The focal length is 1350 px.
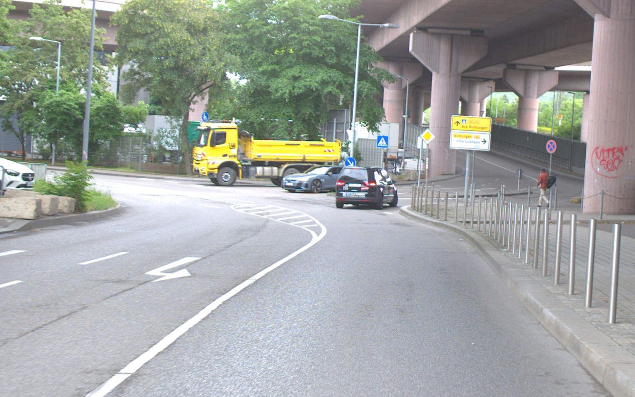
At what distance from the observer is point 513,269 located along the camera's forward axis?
20.5 m

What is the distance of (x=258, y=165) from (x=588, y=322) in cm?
6154

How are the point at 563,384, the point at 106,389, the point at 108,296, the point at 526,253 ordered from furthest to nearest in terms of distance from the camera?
the point at 526,253
the point at 108,296
the point at 563,384
the point at 106,389

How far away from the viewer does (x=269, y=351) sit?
1110 centimetres

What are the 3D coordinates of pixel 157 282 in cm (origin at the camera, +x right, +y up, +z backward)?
(-207, -108, -1748)

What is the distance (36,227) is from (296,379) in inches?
802

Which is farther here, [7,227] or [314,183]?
[314,183]

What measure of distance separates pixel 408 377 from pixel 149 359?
2118 millimetres

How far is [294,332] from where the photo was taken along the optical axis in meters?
12.4

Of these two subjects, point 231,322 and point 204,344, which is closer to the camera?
point 204,344

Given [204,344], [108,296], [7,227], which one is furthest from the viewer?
[7,227]

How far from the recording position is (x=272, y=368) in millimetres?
10194

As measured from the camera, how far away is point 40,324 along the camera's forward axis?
12691 mm

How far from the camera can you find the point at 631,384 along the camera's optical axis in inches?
355

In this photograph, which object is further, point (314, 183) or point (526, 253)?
point (314, 183)

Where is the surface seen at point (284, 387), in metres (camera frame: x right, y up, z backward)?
(-0.22, -1.29, -9.28)

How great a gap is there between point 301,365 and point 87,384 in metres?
1.86

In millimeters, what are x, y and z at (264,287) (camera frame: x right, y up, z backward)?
(-675, -1128, -17200)

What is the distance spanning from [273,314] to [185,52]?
220ft

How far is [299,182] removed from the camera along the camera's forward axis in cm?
6817

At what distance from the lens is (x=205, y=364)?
10.3m

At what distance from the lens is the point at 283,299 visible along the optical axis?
621 inches

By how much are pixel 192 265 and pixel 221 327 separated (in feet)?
25.5
